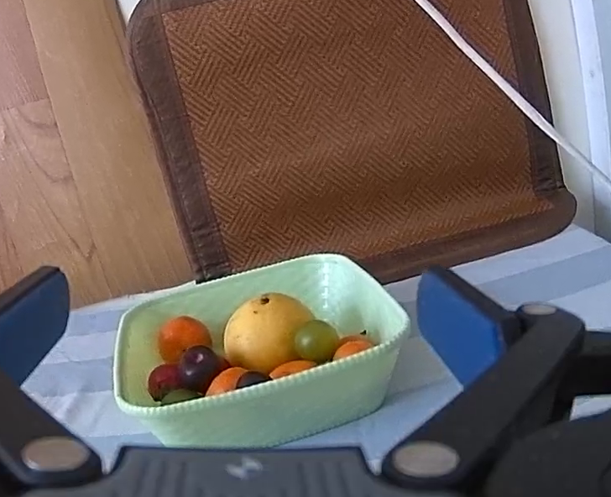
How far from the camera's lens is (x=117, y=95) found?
557mm

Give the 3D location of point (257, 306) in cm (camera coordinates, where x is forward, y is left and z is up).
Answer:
(40.0, 3.0, -3.8)

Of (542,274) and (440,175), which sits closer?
(542,274)

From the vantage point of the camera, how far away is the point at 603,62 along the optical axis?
55.4 centimetres

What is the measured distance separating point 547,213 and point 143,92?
0.399 metres

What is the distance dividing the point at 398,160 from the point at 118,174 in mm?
271

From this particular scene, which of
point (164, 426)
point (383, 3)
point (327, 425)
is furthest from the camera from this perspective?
point (383, 3)

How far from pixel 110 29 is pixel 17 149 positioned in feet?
0.509

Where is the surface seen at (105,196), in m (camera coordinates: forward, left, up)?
(0.592, 0.197, 0.048)

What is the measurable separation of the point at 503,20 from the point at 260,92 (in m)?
0.250

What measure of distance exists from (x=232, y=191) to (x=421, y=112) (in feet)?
0.643

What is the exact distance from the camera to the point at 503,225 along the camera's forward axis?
1.879 ft

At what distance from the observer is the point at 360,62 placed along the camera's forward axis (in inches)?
21.82

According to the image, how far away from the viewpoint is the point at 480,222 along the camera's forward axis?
1.984ft

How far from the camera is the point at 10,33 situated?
1.725ft

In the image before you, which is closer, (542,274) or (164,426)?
(164,426)

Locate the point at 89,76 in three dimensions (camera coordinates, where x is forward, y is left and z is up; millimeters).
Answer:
(548, 204, 159)

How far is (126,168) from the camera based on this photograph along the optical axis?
58.3 centimetres

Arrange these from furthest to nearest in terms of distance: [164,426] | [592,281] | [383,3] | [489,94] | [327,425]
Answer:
[489,94], [383,3], [592,281], [327,425], [164,426]

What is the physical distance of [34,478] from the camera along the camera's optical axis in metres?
0.056

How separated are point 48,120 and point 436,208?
0.396 meters

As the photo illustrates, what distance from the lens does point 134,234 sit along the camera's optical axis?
23.96 inches

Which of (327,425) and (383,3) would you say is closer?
(327,425)
